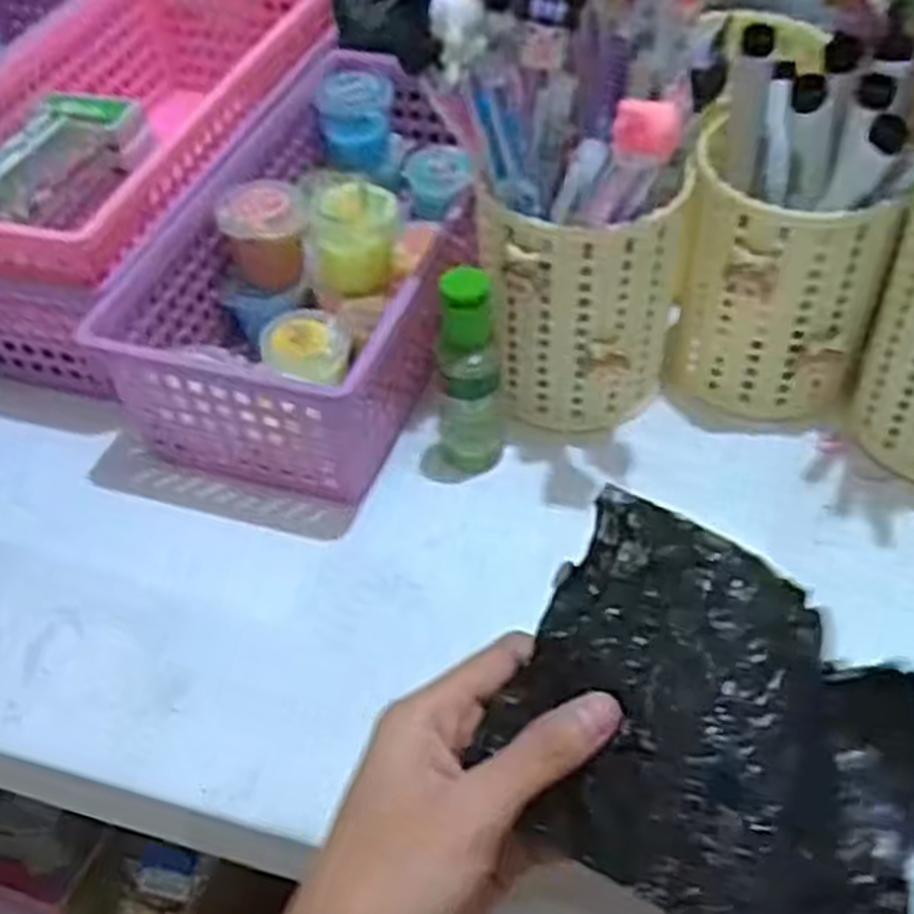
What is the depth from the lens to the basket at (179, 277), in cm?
47.7
